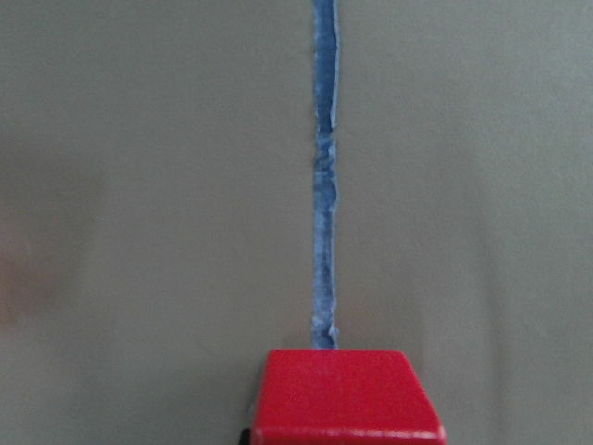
> Tell me the distance from the viewpoint to pixel (114, 56). (in millimetres) Just the number.
154
> If I'm looking through this camera, how far away is pixel (93, 311)? (in millimetres) Just the number.
163
> Depth estimate for pixel (397, 262), please. (in millimetres) Just the number.
162
> Do you think pixel (245, 278) or pixel (285, 416) is closer to the camera?
pixel (285, 416)
> Say the depth of pixel (164, 169). (in millimetres) Just the number.
158
